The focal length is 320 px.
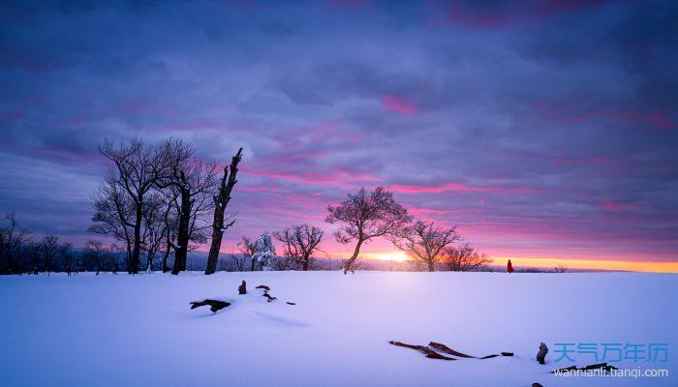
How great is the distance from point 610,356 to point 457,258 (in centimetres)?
6036

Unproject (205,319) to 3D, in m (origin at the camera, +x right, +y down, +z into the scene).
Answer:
(-2.16, 2.05, 5.15)

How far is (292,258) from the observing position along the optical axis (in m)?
59.1

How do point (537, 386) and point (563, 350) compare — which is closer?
point (537, 386)

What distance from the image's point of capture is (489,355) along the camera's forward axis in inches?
172

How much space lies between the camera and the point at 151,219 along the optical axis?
3312cm

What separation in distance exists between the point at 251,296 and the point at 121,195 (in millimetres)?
31665

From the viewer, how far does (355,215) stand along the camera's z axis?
107 ft

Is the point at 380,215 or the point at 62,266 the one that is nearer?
the point at 380,215

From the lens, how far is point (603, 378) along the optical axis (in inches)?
144

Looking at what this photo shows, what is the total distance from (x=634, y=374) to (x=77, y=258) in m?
61.1

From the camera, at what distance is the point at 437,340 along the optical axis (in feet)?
17.3

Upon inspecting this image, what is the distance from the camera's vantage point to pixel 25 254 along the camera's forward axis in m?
52.4

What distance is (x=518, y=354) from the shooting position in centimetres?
472

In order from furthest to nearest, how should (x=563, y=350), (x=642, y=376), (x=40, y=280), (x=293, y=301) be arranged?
1. (x=40, y=280)
2. (x=293, y=301)
3. (x=563, y=350)
4. (x=642, y=376)

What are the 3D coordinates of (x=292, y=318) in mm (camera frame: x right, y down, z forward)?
(-764, 2040, 5160)

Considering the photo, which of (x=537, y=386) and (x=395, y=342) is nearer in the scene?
(x=537, y=386)

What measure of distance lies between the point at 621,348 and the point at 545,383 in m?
2.80

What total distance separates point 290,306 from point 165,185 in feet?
59.7

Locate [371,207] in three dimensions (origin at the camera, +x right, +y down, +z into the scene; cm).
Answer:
(330, 143, 3231)

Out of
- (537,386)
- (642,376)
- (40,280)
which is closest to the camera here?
(537,386)

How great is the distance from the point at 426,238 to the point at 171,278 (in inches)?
1637

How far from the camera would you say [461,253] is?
60.0 meters
